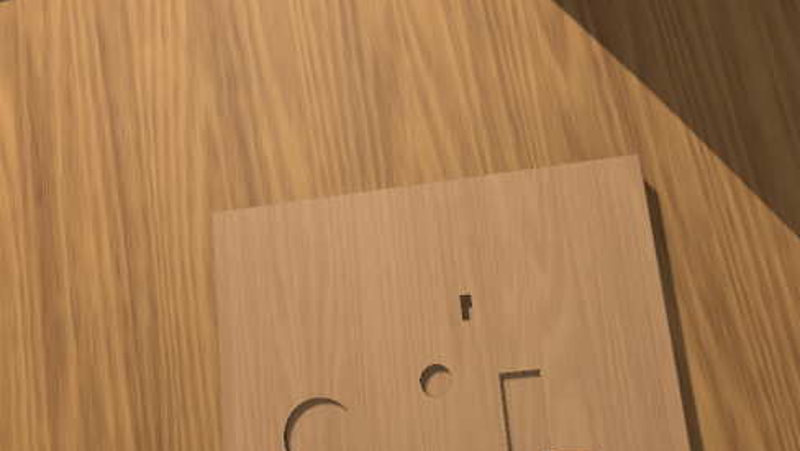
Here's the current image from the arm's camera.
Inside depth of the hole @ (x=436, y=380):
4 millimeters
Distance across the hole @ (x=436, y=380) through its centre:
12 millimeters
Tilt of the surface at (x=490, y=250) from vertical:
90 deg
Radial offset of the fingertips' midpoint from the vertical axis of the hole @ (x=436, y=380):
15 millimeters
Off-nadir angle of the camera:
14 deg
